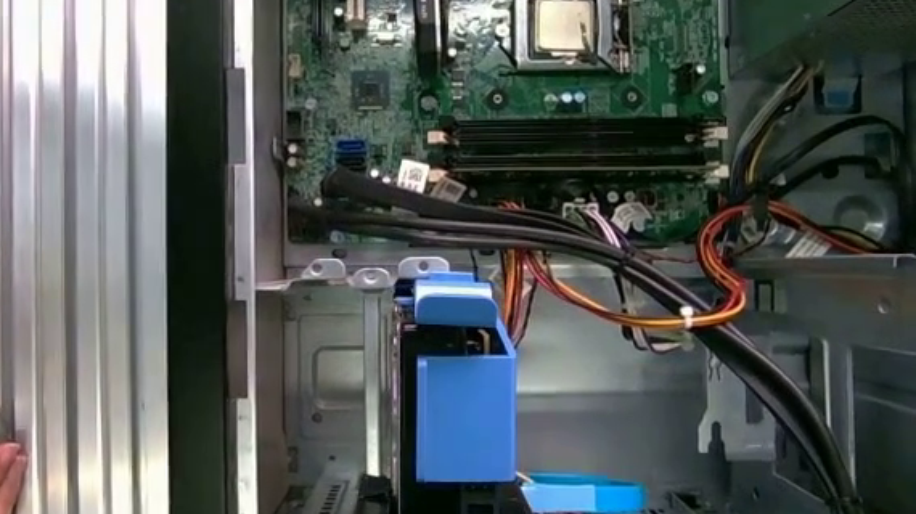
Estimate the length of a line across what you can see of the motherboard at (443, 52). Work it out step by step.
Physical size ≈ 24.5 cm
Opposite edges: (285, 52), (720, 52)
Size in pixels = 720 - 285 = 435 px
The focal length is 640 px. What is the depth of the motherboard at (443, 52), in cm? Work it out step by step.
Distance from the camera = focal length × physical size / size in pixels = 640 × 24.5 / 435 = 36.0 cm
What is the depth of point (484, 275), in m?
0.318
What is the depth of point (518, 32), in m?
0.351
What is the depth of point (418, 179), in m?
0.288
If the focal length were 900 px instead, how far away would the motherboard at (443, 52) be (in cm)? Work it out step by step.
Distance from the camera = focal length × physical size / size in pixels = 900 × 24.5 / 435 = 50.7 cm
